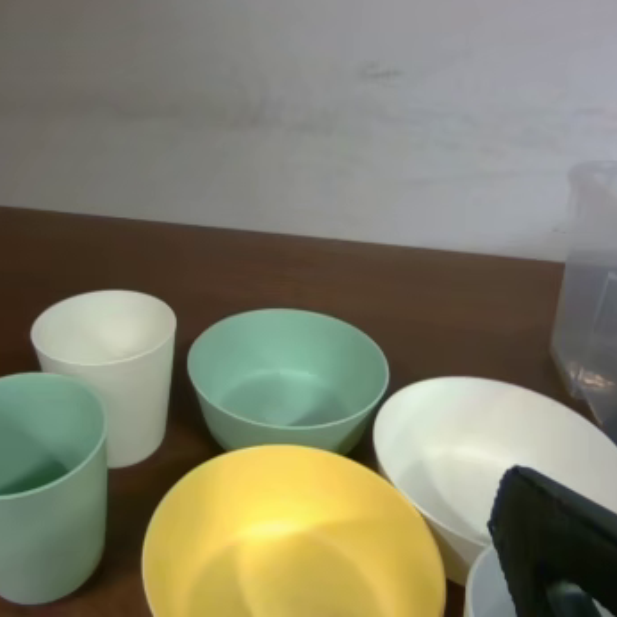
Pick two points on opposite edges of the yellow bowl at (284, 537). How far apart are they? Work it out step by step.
Actual size ~ 11.9 cm
Opposite edges: (147, 531), (428, 531)
Apparent size = 428 - 147 = 281 px
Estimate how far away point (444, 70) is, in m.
0.53
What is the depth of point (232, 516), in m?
0.28
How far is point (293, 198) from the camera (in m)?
0.62
